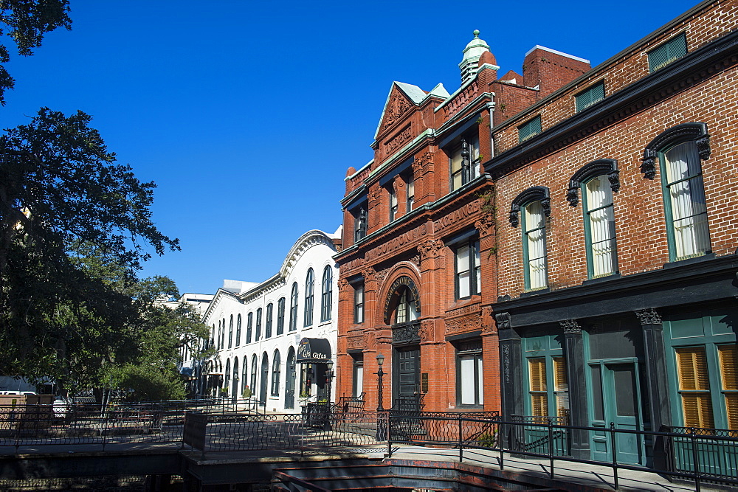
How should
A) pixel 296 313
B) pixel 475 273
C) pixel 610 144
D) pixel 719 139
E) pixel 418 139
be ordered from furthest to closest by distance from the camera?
1. pixel 296 313
2. pixel 418 139
3. pixel 475 273
4. pixel 610 144
5. pixel 719 139

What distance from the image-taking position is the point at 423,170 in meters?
24.1

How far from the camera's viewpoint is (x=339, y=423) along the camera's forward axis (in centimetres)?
2231

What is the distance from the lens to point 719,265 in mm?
11930

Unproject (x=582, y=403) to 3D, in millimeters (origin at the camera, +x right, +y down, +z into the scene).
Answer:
(5381, 3959, 14938)

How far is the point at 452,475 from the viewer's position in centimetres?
1483

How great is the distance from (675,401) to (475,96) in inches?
501

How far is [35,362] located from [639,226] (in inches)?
757

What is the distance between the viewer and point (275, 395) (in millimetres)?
40656

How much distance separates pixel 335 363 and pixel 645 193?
20.0m

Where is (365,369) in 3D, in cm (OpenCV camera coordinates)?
(-15, 557, 2680)

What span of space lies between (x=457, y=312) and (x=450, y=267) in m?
1.92

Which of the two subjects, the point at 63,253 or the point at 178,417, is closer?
the point at 63,253

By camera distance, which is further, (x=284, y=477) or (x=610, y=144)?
(x=610, y=144)

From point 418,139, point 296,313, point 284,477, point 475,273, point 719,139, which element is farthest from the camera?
point 296,313

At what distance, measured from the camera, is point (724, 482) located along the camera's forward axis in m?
10.3

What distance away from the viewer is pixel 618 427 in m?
14.2

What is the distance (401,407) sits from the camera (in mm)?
23578

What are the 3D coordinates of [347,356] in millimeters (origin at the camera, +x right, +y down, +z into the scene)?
(-1045, 5498, 29453)

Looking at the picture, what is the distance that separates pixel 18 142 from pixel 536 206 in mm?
14544

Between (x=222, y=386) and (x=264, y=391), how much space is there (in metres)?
14.1

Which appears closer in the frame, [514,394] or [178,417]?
[514,394]

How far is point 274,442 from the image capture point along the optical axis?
19.0 meters
